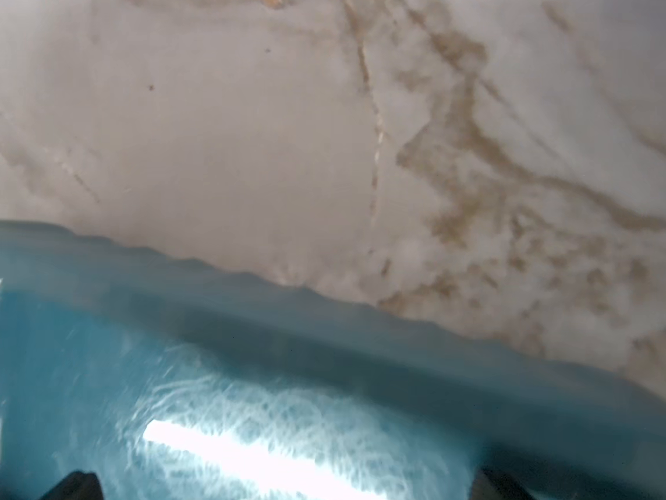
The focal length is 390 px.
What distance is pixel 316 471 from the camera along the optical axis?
0.112m

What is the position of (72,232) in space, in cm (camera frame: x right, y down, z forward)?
(-8.7, -0.5, 12.2)

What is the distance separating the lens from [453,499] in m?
0.106

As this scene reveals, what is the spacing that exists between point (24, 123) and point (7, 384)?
0.085 metres

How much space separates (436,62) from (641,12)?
0.041 m

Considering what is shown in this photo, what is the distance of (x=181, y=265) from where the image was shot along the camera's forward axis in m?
0.114

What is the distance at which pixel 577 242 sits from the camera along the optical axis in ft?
0.325

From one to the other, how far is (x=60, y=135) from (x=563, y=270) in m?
0.150

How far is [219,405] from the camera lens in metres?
0.115

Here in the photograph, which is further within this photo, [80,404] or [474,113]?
[80,404]

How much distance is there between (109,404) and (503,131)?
0.453ft

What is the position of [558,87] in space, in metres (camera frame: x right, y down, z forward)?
(0.050, -0.034, 0.096)

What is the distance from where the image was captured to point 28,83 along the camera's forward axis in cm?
11.9

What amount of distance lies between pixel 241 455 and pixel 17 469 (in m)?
0.092

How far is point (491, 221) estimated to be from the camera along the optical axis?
0.102 m

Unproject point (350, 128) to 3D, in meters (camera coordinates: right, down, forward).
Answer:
(0.004, -0.029, 0.105)

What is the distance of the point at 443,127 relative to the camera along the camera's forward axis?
0.101 meters

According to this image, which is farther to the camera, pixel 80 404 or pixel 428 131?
pixel 80 404

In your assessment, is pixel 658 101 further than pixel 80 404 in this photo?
No

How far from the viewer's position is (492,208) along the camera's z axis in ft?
0.332

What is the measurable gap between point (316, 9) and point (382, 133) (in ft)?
0.112
